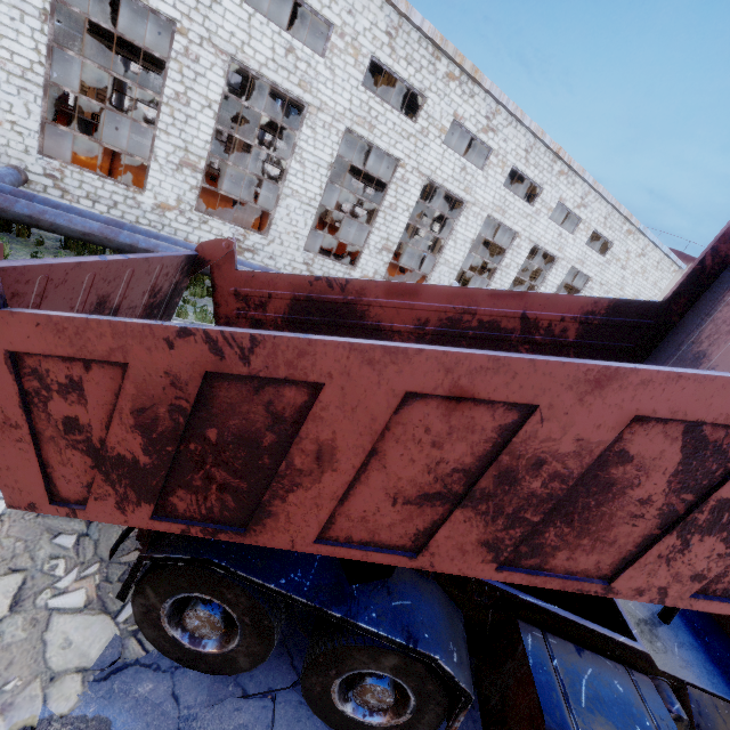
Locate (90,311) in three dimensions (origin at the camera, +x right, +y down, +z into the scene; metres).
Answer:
(-2.73, -0.53, 3.64)

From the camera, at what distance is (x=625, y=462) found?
1967 mm

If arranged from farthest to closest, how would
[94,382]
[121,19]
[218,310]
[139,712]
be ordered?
[121,19] > [218,310] > [139,712] > [94,382]

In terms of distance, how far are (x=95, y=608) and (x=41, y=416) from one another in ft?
7.08

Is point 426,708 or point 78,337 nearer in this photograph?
point 78,337

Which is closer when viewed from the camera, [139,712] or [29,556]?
[139,712]

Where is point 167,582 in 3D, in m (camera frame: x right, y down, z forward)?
(-1.59, 1.74, 2.93)

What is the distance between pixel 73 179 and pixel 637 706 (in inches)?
678

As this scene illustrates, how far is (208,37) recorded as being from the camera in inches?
456

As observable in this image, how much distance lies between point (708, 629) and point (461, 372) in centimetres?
503

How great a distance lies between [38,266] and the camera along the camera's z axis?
2789mm

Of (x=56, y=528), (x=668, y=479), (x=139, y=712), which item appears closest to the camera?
(x=668, y=479)

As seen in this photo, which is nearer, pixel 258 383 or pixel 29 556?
pixel 258 383

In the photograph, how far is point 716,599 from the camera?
7.06ft

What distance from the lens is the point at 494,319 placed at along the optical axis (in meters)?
4.73

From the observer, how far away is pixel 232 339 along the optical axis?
1.98 meters

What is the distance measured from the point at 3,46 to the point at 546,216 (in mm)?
23523

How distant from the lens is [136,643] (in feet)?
10.7

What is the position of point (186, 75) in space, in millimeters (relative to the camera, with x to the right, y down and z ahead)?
(-5773, -9352, 11805)

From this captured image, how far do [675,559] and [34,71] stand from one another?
55.3 feet

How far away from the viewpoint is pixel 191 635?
3.21 m

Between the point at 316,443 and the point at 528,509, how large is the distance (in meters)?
1.28

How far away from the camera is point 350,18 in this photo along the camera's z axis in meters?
12.9
